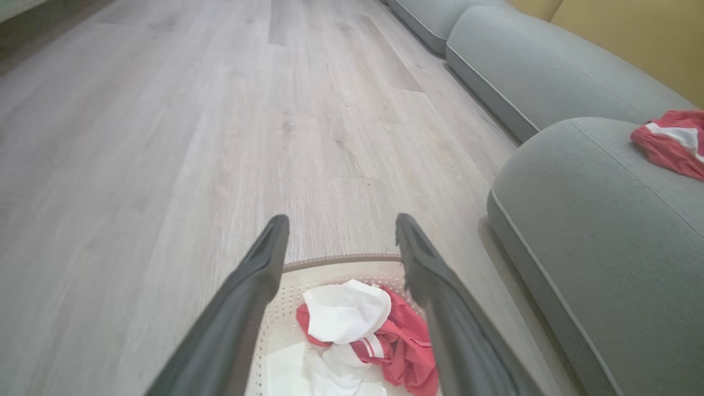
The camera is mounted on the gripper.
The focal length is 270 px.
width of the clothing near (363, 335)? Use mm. ~85 mm
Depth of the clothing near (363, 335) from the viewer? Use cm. ~40.5 cm
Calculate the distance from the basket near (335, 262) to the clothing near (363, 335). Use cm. ~11.7 cm
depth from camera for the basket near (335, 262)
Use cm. ~41.5 cm
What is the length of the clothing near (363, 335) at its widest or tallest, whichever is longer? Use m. ~0.127 m
